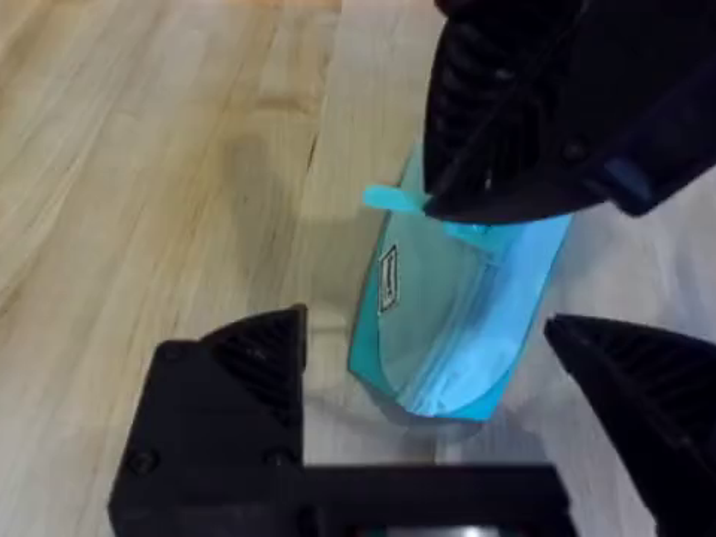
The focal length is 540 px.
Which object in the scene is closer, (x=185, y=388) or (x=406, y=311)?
(x=185, y=388)

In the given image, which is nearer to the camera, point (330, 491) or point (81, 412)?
point (330, 491)

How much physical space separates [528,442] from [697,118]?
0.663 ft

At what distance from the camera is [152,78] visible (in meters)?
0.37

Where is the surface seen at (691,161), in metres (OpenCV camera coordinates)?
(0.076, -0.024, 0.132)

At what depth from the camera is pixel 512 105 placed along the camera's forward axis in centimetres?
15.3

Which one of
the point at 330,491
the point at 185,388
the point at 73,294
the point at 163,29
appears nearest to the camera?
the point at 330,491

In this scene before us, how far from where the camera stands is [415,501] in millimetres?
104

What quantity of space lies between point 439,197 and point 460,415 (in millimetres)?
135

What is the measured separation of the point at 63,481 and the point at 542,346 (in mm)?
253

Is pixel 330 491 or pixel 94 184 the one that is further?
pixel 94 184

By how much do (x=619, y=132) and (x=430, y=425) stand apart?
0.19 m

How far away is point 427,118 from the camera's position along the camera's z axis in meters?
0.18

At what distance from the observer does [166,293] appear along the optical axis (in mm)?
293

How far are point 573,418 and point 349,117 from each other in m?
0.23

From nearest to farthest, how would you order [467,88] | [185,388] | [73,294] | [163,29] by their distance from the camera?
[185,388] < [467,88] < [73,294] < [163,29]

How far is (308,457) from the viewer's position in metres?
0.26

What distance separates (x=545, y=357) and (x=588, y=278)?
64 mm

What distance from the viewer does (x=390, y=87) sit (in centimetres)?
39.9

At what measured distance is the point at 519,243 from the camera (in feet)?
0.72

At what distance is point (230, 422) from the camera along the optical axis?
12.8cm

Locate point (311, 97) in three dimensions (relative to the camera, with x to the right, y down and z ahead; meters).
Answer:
(-0.033, -0.120, 0.383)

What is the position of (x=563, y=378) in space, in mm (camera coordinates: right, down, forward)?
(110, 59, 303)
